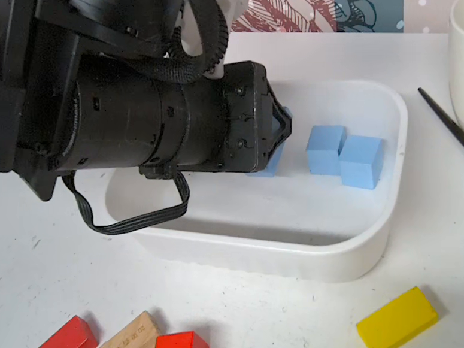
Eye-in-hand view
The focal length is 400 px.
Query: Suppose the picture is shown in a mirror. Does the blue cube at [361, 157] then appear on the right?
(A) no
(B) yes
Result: (A) no
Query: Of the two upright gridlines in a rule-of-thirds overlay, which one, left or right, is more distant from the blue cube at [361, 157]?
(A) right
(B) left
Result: (B) left
